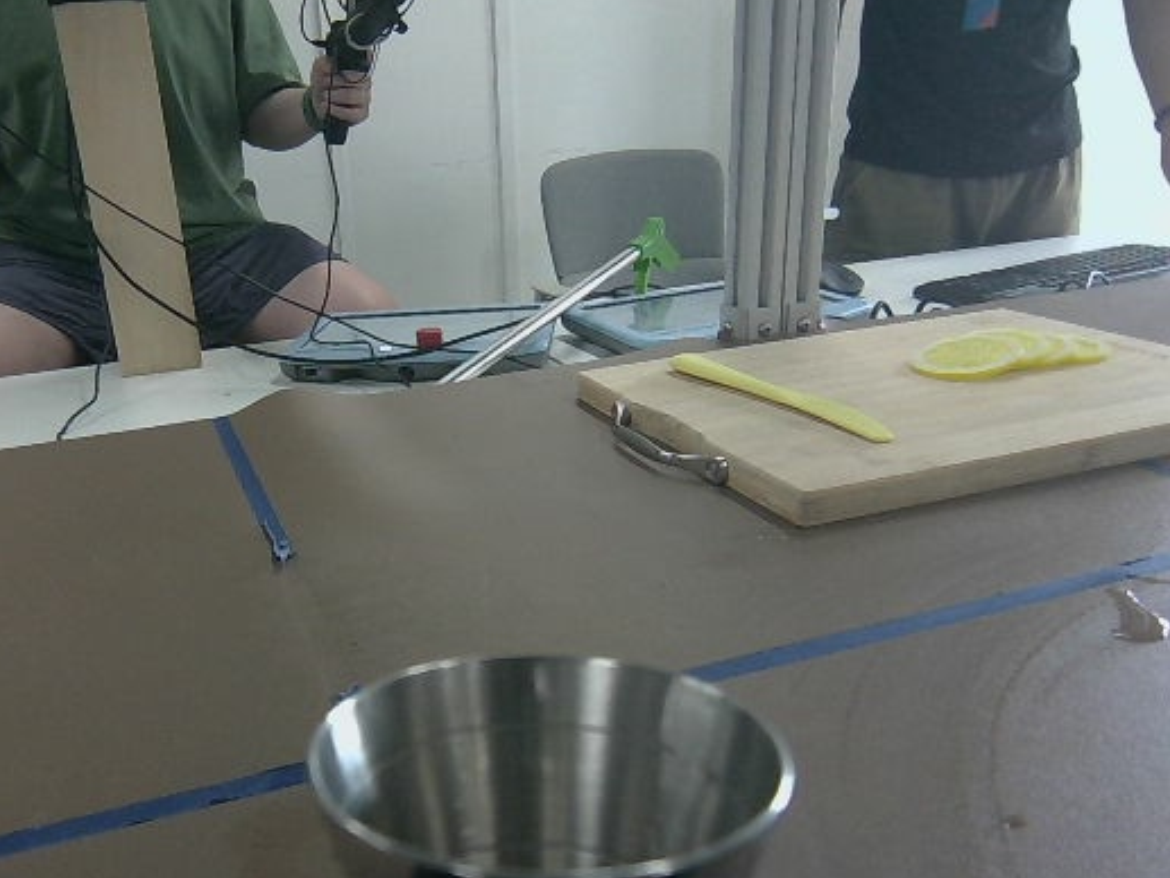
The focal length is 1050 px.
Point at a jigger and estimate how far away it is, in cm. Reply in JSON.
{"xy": [551, 822], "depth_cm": 21.5}
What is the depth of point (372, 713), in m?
0.21
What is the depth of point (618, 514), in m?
0.48
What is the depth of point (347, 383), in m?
1.12
